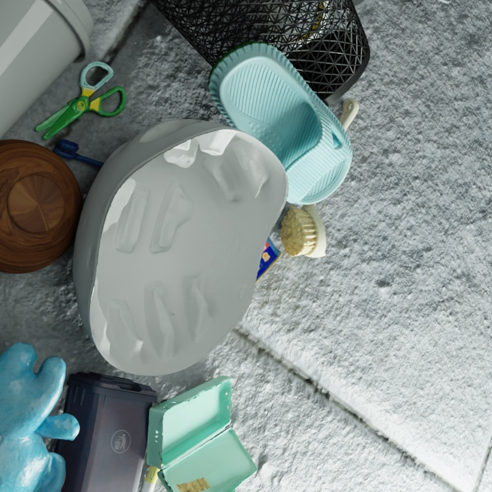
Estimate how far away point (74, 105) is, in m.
0.716
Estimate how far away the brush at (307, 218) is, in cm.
91.5
